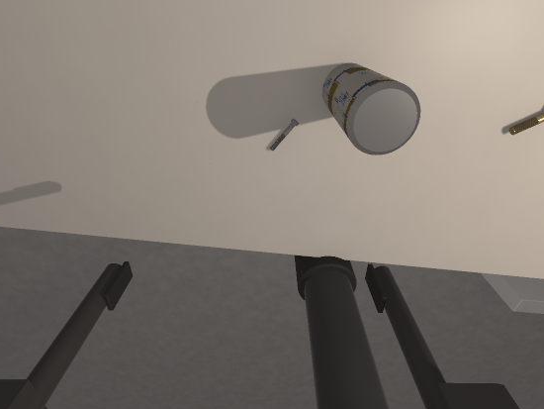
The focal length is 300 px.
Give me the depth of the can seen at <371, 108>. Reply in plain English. Depth: 215 mm.
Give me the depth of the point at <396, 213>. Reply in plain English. Depth: 415 mm.
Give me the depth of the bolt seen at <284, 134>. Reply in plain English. Depth: 353 mm.
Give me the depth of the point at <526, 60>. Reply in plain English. Depth: 323 mm.
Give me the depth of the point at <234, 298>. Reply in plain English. Depth: 1785 mm.
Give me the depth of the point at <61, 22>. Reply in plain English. Depth: 305 mm.
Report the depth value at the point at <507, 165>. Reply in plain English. Roughly 381 mm from the viewpoint.
